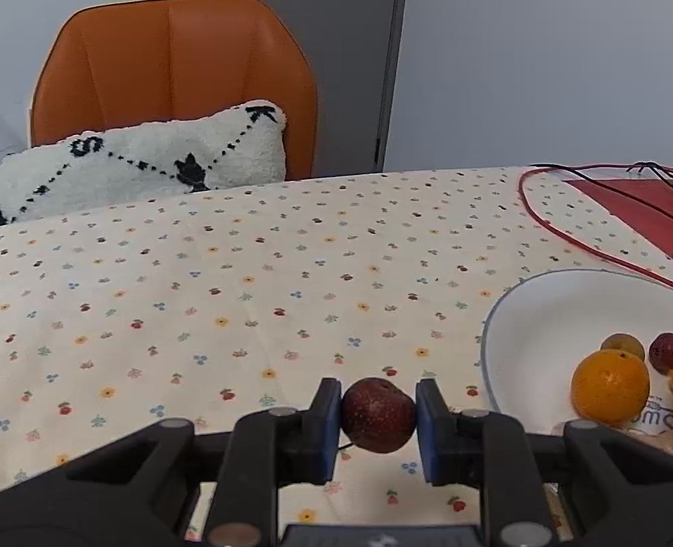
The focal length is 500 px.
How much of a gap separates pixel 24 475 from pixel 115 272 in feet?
0.569

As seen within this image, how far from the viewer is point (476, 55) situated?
139.2 cm

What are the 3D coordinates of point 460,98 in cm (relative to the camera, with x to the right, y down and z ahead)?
(39.7, -57.3, 151.8)

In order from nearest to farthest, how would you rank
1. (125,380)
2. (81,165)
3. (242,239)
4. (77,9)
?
(125,380)
(242,239)
(81,165)
(77,9)

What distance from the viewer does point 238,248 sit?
1.217 ft

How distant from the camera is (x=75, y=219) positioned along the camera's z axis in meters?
0.392

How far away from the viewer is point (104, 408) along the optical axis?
9.12 inches

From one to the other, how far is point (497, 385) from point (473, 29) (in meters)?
1.464

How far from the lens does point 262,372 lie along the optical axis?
265 mm

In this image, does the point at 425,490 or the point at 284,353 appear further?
the point at 284,353

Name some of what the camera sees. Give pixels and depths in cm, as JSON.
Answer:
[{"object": "white plate", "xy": [546, 307], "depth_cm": 28.2}, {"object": "small dark red fruit", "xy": [378, 413], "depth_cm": 12.8}, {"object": "white cushion", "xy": [139, 164], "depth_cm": 67.5}, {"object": "orange chair", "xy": [173, 73], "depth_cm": 78.5}]

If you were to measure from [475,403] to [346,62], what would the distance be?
1802mm

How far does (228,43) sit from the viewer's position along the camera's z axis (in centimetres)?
78.6

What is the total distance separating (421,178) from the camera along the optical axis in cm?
51.1

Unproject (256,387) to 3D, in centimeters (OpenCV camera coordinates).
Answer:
(-4.3, 6.0, 25.5)

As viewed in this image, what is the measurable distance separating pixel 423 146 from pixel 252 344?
5.371ft

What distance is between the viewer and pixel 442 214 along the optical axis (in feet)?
1.441

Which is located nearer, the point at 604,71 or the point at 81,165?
the point at 81,165
